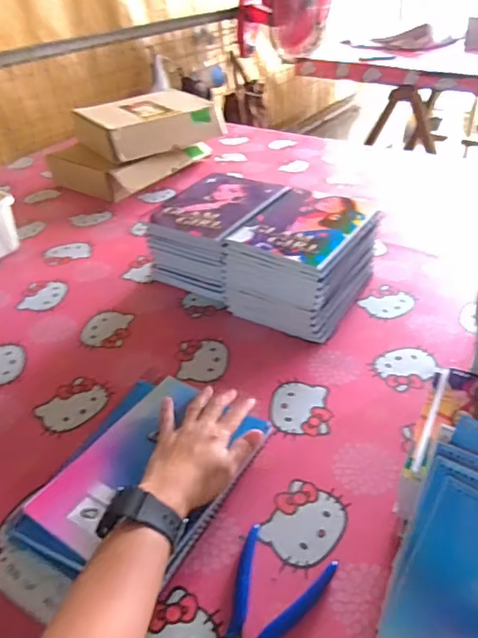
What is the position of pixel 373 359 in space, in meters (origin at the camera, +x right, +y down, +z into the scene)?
(0.179, 0.053, 0.656)

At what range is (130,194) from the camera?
3.598ft

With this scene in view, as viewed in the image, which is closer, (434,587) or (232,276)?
(434,587)

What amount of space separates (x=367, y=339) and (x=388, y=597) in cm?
33.7

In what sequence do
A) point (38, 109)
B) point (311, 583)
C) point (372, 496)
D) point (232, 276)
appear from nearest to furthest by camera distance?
point (311, 583) < point (372, 496) < point (232, 276) < point (38, 109)

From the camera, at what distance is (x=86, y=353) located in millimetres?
725

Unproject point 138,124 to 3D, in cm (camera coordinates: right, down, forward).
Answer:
(-20.3, -40.1, 103.0)

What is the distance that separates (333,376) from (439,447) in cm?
21.2

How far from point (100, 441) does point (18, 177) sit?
99.4cm

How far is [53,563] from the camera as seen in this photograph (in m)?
0.493

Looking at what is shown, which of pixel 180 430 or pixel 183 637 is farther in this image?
pixel 180 430

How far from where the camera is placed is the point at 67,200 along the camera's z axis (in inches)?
43.93

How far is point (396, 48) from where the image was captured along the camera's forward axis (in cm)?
217.8

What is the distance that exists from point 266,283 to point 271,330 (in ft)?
0.274

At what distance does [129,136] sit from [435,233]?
64.0 centimetres

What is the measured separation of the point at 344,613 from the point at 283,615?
51mm

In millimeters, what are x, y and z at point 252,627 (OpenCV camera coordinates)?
(13, 251, 429)

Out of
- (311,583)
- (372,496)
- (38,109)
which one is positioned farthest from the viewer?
(38,109)

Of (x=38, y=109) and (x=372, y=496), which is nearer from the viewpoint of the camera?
(x=372, y=496)

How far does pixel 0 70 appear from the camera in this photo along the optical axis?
52.00 inches

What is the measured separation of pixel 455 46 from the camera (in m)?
2.285

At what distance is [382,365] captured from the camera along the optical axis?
646 millimetres

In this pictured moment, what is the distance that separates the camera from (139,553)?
0.402m
